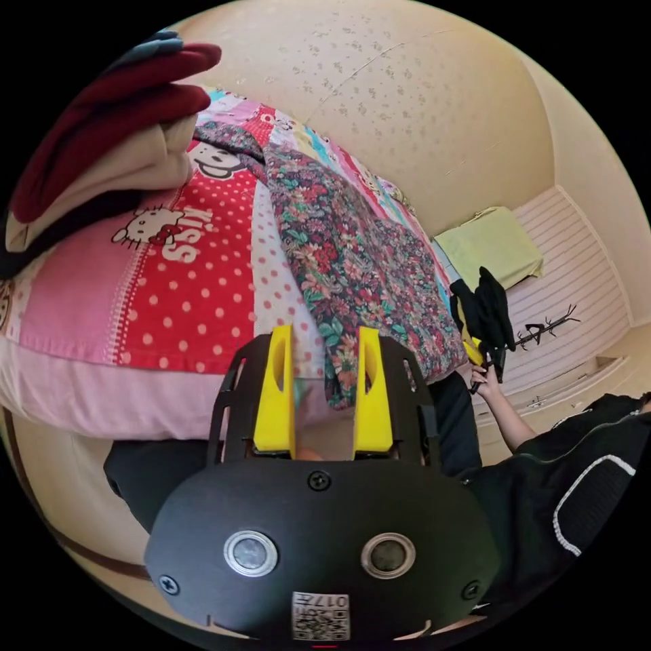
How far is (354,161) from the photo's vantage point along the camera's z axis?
123.8cm

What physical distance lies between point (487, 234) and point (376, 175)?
1.78m

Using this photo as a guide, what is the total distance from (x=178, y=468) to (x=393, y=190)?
209.1 centimetres

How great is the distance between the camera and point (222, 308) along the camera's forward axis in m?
0.17

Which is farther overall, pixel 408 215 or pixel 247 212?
pixel 408 215

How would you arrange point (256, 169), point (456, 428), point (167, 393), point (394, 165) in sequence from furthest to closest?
1. point (394, 165)
2. point (456, 428)
3. point (256, 169)
4. point (167, 393)

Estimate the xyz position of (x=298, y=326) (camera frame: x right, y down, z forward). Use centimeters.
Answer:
(-3.5, -0.7, 22.2)

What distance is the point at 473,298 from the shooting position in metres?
0.91

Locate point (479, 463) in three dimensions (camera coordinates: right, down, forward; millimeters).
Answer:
(478, 414, 410)

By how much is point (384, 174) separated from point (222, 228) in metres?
2.03

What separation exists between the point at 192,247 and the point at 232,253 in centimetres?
5.1

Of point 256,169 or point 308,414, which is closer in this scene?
point 308,414

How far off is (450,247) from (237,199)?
2882mm

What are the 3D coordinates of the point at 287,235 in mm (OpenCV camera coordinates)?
(-58, -139, 251)

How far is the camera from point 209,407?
149 millimetres

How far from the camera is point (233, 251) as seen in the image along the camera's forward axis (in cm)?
20.8

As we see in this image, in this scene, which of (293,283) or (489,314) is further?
(489,314)

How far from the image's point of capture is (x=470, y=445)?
468 mm

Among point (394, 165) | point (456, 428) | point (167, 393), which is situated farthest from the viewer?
point (394, 165)

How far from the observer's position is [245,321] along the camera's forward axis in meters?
0.18

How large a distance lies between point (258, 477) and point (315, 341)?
0.613 feet

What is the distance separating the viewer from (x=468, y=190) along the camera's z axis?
160.1 cm

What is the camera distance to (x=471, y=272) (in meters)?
2.06
